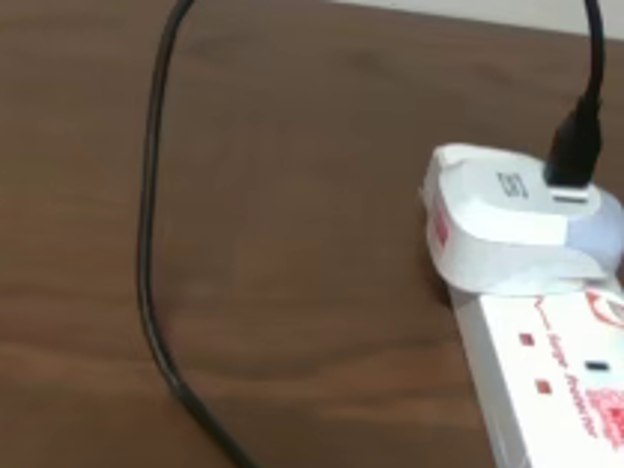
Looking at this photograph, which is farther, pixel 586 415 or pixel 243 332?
pixel 243 332

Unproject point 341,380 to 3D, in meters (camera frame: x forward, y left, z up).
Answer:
(0.341, -0.010, -0.050)

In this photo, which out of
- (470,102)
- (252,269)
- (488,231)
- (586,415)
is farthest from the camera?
(470,102)

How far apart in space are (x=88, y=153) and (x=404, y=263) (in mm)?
148

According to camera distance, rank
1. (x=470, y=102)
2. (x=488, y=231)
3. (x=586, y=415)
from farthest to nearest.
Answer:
1. (x=470, y=102)
2. (x=488, y=231)
3. (x=586, y=415)

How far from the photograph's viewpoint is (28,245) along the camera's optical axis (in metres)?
0.374

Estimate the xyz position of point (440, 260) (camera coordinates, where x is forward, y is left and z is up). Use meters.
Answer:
(0.362, -0.047, -0.009)

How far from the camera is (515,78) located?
0.555m

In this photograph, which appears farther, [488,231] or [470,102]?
[470,102]

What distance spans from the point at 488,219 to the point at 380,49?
9.56 inches

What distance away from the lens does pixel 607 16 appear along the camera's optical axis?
633 millimetres

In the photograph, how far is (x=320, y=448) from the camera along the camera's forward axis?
0.315 metres

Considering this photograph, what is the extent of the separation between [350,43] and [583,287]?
26.1 centimetres

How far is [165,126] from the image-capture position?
0.459 metres

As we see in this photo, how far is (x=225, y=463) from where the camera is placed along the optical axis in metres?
0.305

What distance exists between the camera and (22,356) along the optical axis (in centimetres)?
32.8

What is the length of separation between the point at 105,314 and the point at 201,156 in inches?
4.48

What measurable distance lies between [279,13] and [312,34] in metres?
0.032

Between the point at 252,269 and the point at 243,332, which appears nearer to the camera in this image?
the point at 243,332

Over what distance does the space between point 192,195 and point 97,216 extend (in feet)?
0.142

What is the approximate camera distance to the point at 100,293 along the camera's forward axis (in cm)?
35.8

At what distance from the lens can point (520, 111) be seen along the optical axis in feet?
1.709

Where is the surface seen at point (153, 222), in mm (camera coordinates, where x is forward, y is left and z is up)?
(391, 64, 5)
